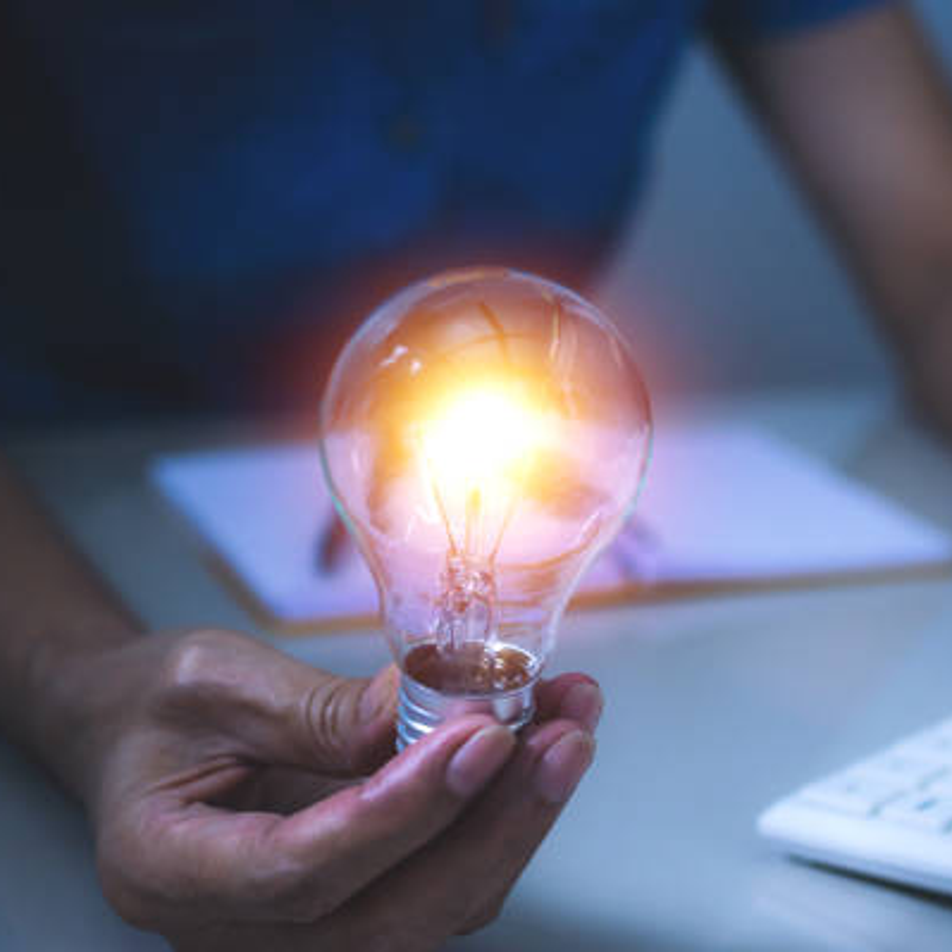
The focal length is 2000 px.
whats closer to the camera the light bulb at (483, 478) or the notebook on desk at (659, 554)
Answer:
light bulb
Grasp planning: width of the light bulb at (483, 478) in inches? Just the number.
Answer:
2.5
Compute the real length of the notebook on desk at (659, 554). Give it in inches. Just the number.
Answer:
8.9
